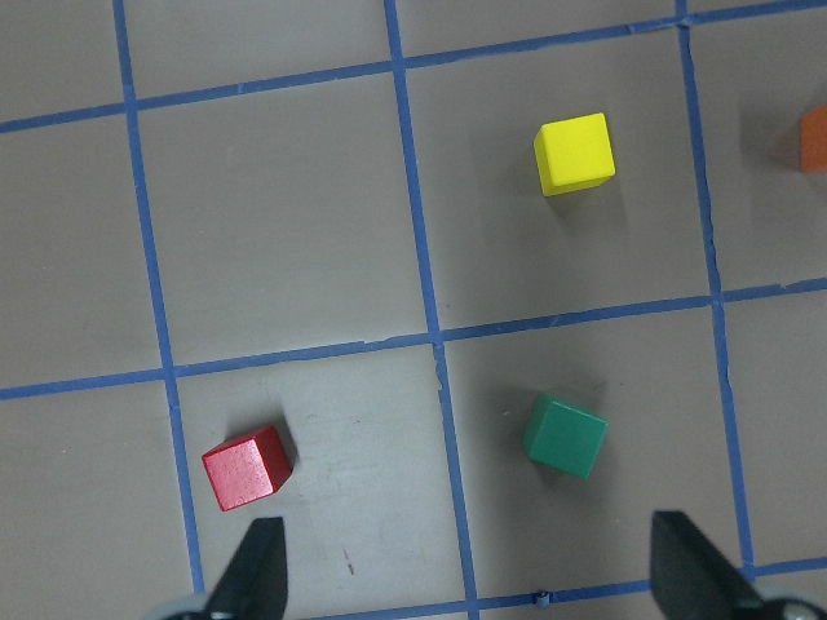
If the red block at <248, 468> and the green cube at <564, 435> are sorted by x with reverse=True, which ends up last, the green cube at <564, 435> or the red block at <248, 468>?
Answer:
The red block
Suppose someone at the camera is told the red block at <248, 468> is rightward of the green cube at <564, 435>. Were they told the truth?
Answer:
No
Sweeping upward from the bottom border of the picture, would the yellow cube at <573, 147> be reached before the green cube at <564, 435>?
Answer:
No
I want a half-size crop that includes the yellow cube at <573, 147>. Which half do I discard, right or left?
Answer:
Left
